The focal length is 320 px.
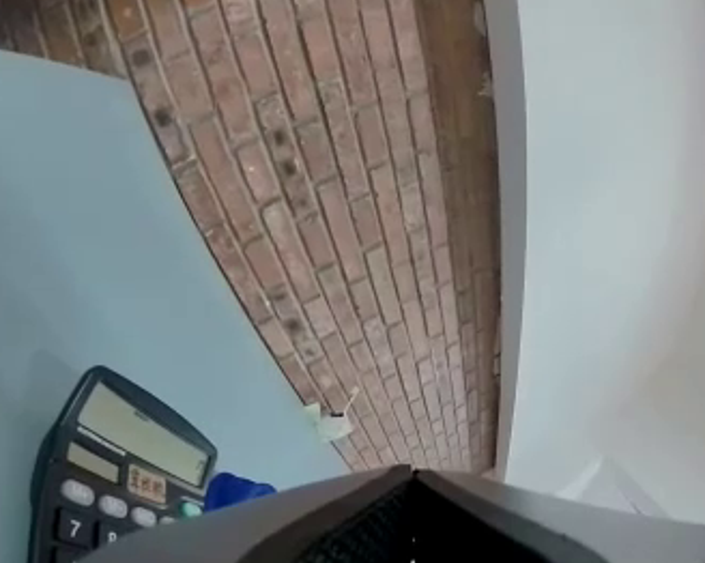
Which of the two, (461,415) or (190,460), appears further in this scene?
(461,415)

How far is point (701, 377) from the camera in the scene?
1121mm

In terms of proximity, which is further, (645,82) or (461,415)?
(461,415)

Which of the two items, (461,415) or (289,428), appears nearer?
(289,428)

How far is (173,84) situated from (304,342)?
23.89 inches

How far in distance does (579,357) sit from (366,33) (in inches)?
48.16

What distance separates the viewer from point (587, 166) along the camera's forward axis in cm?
65.7

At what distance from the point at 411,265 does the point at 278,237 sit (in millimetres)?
333

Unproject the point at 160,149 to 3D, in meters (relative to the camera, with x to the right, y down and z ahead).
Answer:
(-0.340, -0.233, 0.532)

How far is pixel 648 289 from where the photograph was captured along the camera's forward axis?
98.2 centimetres

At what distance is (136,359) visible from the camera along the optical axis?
288mm

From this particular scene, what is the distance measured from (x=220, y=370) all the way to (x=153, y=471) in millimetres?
319

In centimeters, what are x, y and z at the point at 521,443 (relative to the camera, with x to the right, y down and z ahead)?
(73.5, 72.1, 120.3)

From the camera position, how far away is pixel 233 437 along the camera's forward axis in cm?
41.3

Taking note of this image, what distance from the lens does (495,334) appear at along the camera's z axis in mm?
1045

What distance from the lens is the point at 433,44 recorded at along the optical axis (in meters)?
0.582

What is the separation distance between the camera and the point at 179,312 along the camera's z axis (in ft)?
1.363

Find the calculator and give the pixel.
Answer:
[110,467]
